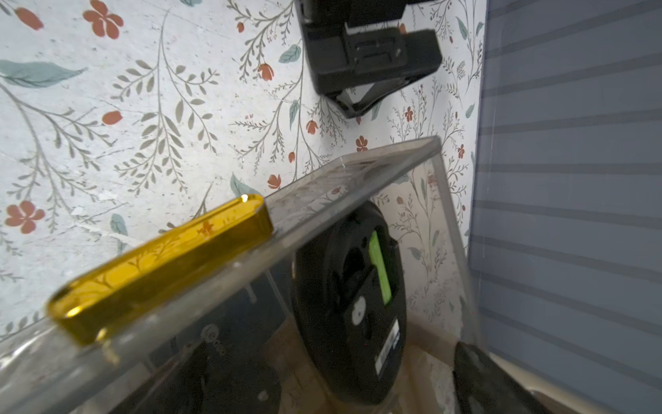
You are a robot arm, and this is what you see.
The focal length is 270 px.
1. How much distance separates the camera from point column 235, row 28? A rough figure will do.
0.18 meters.
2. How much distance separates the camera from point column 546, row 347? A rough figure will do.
0.39 meters.
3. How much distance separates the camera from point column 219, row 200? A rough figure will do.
0.19 meters.
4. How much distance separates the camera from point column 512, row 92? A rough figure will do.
0.41 meters.
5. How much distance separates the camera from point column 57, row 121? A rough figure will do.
0.14 meters.
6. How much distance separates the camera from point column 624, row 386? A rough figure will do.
0.33 meters.
